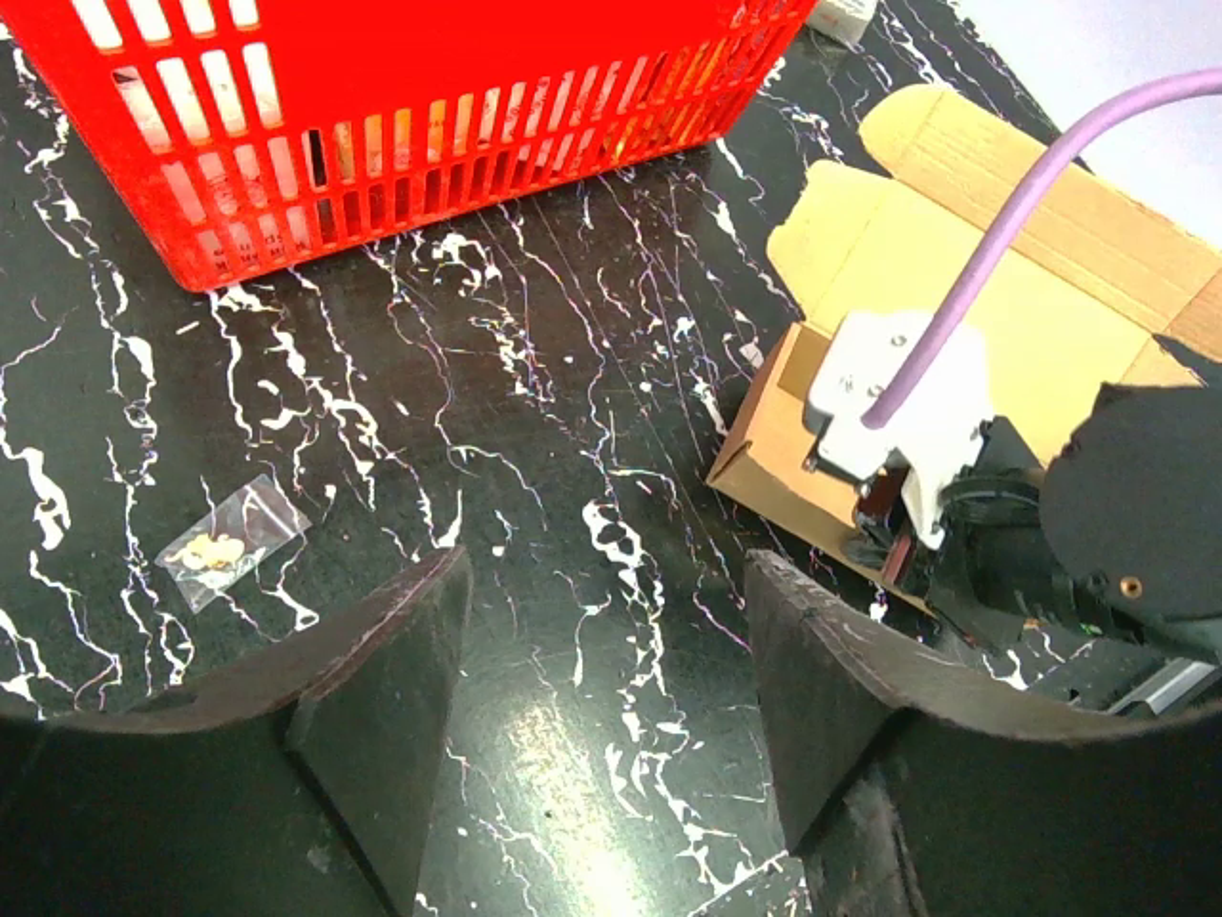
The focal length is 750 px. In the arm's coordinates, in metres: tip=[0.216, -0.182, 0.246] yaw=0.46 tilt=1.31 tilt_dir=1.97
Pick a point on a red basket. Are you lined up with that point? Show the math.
Red basket: at (273, 134)
Spot straight below the gripper: (484, 706)
Offset right in the image ≈ -0.121 m
Offset up in the image ≈ 0.217 m
Image right, in the arm's axes = (cos(yaw), sin(yaw)) = (cos(0.46), sin(0.46)) = (0.896, 0.444)
Image up, in the arm's axes = (-sin(yaw), cos(yaw)) = (-0.444, 0.896)
Move = offset right × image right + offset up × image up = -0.121 × (0.896, 0.444) + 0.217 × (-0.444, 0.896) = (-0.205, 0.141) m
New position = tip + move = (0.216, -0.182) + (-0.205, 0.141) = (0.011, -0.041) m
Length of the move = √((-0.205)² + 0.141²) = 0.249 m
Lined up (within 0.02 m)? 0.249 ≥ 0.02, so no
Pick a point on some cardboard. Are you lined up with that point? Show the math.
Cardboard: at (1100, 276)
Spot straight below the gripper: (484, 706)
Offset right in the image ≈ 0.291 m
Offset up in the image ≈ 0.214 m
Image right, in the arm's axes = (cos(yaw), sin(yaw)) = (cos(0.46), sin(0.46)) = (0.896, 0.444)
Image up, in the arm's axes = (-sin(yaw), cos(yaw)) = (-0.444, 0.896)
Move = offset right × image right + offset up × image up = 0.291 × (0.896, 0.444) + 0.214 × (-0.444, 0.896) = (0.166, 0.321) m
New position = tip + move = (0.216, -0.182) + (0.166, 0.321) = (0.382, 0.139) m
Length of the move = √(0.166² + 0.321²) = 0.361 m
Lined up (within 0.02 m)? 0.361 ≥ 0.02, so no
